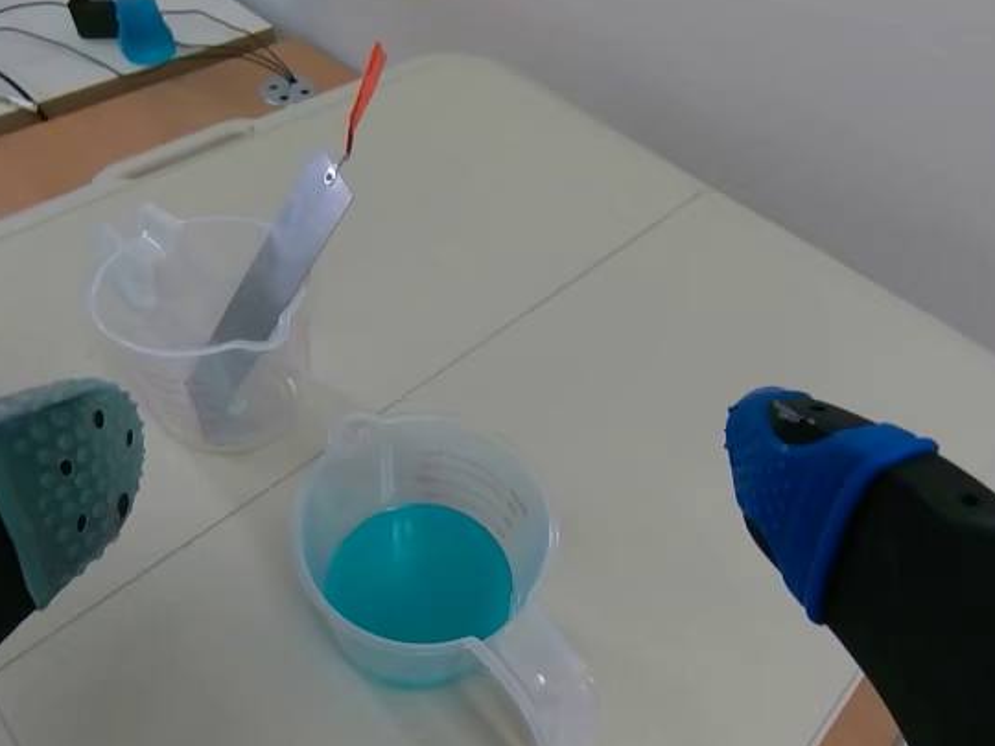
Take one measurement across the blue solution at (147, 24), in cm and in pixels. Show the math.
Physical span ≈ 5.7 cm
Endpoints: (119, 27), (165, 23)
Span in pixels = √((165 − 119)² + (27 − 23)²) = 46 px
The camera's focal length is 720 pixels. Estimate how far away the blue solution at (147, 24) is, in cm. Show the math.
Depth = focal length × physical span / span in pixels = 720 × 5.7 / 46 = 89.2 cm
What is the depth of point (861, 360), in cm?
45.0
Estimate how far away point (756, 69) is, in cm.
61.2
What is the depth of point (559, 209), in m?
0.51
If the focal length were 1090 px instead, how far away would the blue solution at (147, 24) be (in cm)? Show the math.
Depth = focal length × physical span / span in pixels = 1090 × 5.7 / 46 = 135.1 cm
